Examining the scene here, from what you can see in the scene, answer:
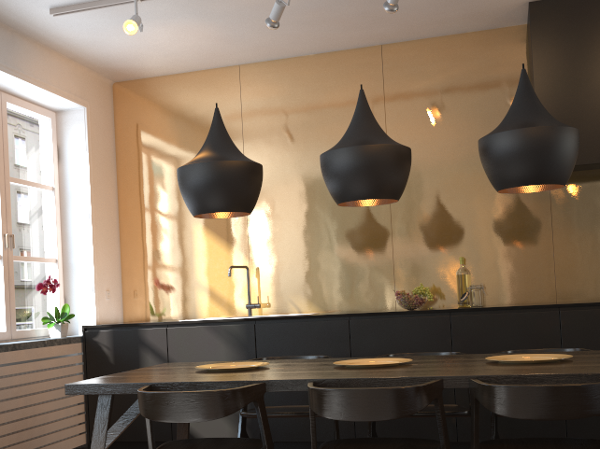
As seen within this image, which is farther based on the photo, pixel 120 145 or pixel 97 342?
pixel 120 145

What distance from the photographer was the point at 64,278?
6021 mm

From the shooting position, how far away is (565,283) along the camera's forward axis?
5636 millimetres

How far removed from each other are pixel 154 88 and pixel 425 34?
6.88 ft

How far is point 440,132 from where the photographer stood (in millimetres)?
5916

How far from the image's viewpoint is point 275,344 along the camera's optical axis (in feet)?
17.6

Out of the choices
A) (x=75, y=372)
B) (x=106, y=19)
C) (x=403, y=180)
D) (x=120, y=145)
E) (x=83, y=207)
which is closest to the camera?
(x=403, y=180)

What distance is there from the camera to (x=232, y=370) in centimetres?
375

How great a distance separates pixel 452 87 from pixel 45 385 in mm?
3434

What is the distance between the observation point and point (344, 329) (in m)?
5.26

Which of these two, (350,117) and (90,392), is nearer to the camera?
(90,392)

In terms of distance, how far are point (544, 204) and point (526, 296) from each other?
2.06ft

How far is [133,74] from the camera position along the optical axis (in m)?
6.37

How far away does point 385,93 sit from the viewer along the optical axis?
19.8 ft

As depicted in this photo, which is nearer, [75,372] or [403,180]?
[403,180]

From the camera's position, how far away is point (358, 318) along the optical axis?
5265 millimetres

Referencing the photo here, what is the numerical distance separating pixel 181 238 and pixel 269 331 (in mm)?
1330

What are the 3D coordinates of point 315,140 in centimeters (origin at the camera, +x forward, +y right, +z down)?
(613, 11, -61)

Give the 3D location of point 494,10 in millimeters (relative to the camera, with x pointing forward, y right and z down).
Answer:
(5517, 1247, -1370)

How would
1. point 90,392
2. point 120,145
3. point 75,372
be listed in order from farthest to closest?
point 120,145, point 75,372, point 90,392

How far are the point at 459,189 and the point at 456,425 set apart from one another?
167 centimetres

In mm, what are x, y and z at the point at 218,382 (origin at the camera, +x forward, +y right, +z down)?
(3282, -329, 636)

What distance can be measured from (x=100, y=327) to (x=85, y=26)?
2.01 meters
